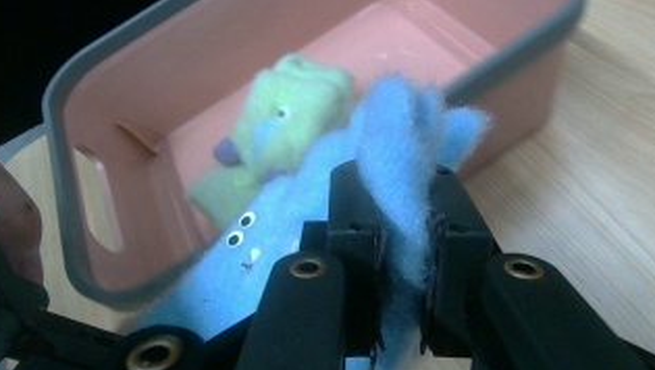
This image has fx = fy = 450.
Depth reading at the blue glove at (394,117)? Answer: About 9.4 cm.
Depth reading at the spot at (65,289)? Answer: About 31.0 cm.
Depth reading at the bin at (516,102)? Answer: About 22.1 cm.
